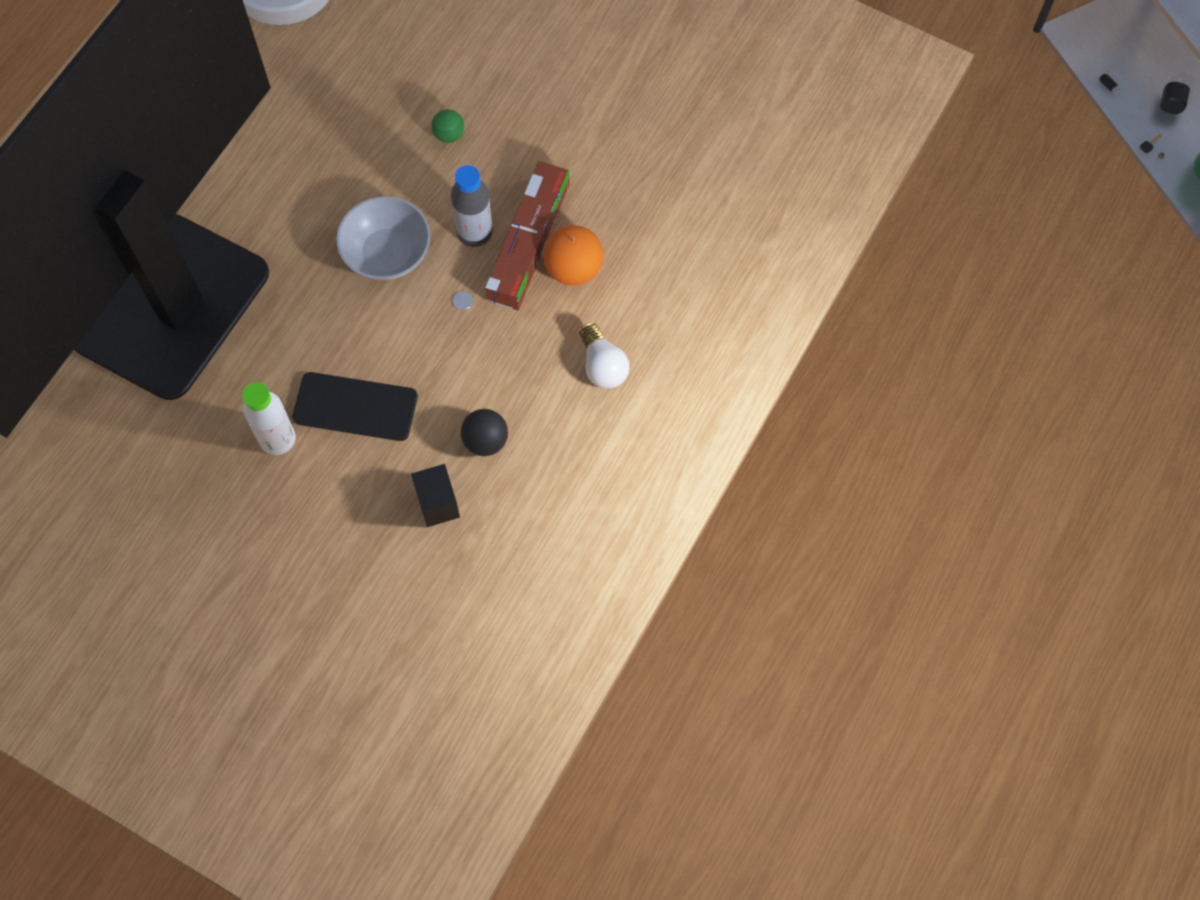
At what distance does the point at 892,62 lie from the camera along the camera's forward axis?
206.2 centimetres

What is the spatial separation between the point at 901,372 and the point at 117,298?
1.279 m

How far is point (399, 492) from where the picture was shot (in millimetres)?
1829

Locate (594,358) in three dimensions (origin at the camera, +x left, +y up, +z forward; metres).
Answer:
(0.007, 0.110, 1.844)

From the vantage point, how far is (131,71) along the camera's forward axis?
1.589 meters

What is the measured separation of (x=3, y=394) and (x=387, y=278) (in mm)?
473

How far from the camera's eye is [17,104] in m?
2.738

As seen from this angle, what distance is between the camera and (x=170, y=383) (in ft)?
6.126

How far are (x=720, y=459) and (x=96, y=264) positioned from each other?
74.8cm

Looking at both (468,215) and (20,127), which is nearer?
(20,127)

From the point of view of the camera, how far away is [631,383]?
1.884m

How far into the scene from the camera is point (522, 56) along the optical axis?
2060 mm

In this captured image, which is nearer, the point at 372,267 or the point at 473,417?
the point at 473,417

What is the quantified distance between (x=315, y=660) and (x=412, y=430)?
0.300 m

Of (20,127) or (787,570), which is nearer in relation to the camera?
(20,127)

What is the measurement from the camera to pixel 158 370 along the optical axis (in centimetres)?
187.3

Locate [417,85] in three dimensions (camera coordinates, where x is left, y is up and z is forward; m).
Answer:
(0.242, 0.483, 2.041)
